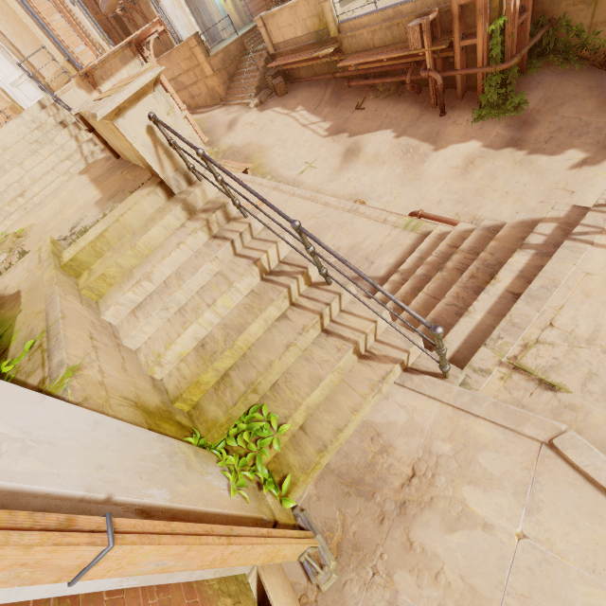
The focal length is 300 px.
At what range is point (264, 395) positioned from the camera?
11.3ft

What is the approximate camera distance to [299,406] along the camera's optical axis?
3.17 meters

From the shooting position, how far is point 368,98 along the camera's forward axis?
1252 centimetres

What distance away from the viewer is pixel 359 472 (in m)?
2.99

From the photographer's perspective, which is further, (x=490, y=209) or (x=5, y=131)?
(x=5, y=131)

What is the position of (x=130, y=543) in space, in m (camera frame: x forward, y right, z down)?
(1.28, -0.73, 1.01)

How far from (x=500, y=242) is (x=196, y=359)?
457cm

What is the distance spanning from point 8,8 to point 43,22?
953mm

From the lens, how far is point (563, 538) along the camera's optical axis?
219cm

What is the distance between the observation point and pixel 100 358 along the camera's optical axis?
2.96 m

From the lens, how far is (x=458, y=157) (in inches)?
379

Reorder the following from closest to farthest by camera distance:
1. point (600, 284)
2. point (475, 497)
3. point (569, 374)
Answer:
point (475, 497)
point (569, 374)
point (600, 284)

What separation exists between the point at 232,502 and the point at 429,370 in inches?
90.4

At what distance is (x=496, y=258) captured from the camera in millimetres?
4379

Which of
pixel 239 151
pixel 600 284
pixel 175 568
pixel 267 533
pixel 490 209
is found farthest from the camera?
pixel 239 151

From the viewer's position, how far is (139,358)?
145 inches

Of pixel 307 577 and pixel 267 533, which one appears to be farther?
pixel 307 577

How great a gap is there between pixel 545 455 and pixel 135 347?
4.35 metres

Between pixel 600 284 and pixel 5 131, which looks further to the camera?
pixel 5 131

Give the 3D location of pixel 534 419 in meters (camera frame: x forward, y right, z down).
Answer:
(2.63, 2.01, 1.01)

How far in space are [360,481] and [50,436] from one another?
2550mm

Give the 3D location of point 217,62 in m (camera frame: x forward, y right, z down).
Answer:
(17.41, -4.92, -13.79)

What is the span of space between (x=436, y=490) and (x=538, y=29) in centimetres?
1315
